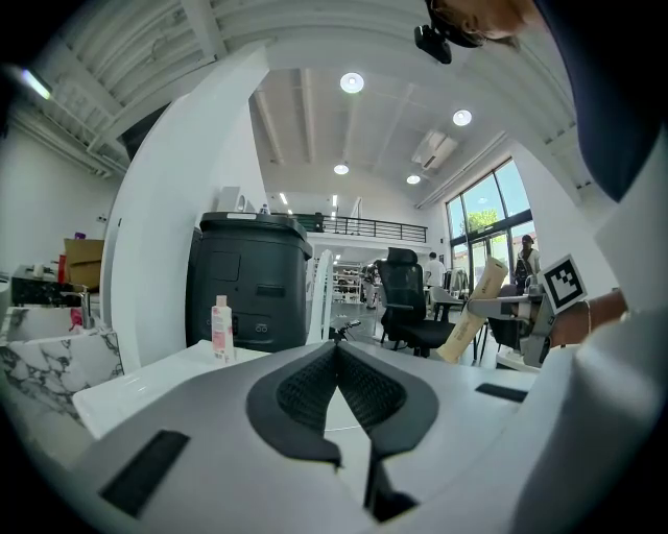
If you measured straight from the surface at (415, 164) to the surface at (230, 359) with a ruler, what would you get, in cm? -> 703.4 cm
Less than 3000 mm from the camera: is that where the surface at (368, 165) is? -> No
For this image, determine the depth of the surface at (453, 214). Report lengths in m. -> 5.211 m
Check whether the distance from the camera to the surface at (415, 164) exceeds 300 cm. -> Yes
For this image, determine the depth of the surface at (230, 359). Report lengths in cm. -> 38.7 cm
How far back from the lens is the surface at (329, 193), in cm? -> 591.0 cm
